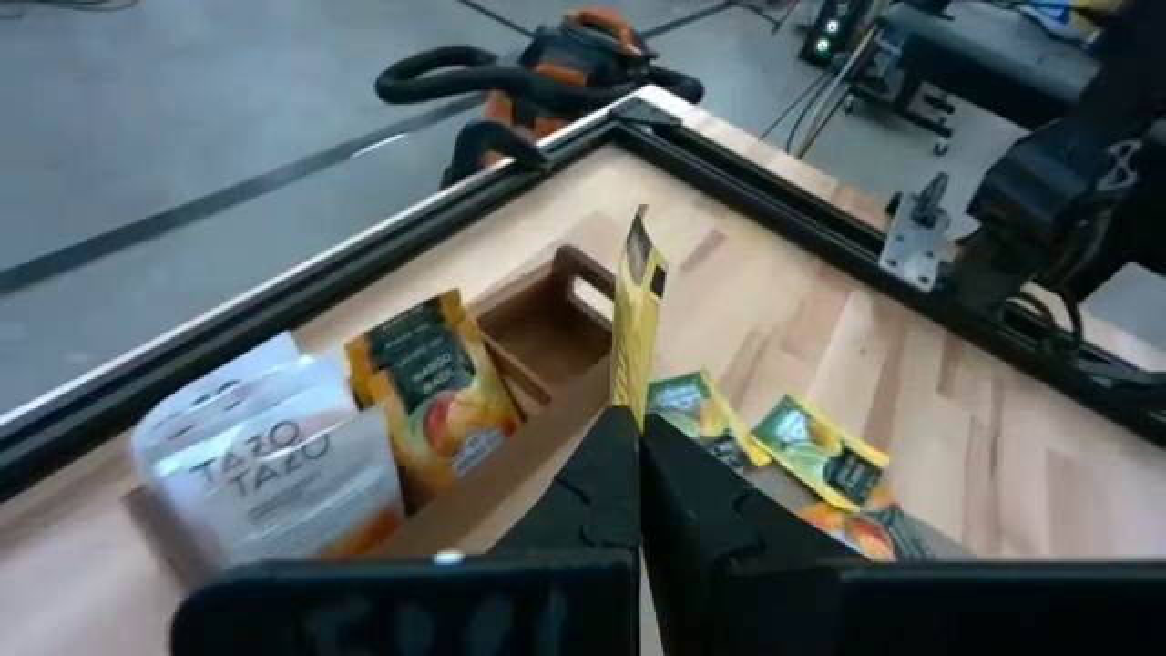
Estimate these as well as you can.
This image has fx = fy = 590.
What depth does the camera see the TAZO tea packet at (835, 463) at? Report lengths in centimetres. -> about 36.7 cm
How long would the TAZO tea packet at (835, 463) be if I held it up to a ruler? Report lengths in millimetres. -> about 76 mm
